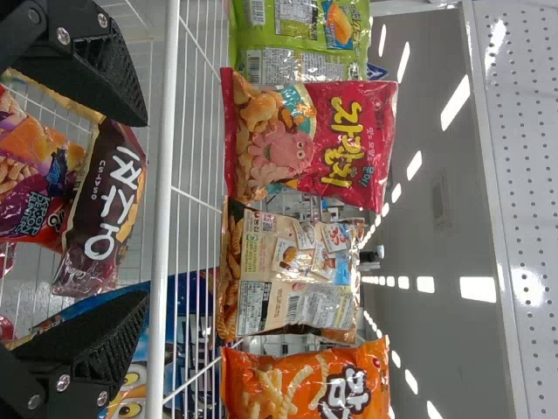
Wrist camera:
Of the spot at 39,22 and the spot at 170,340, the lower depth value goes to the spot at 39,22.
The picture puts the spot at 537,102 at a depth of 48 cm.
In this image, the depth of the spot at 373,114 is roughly 45 cm.
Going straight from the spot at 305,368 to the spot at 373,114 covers 33 cm.
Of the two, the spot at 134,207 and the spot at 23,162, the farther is the spot at 134,207.
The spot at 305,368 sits 41 cm from the camera.
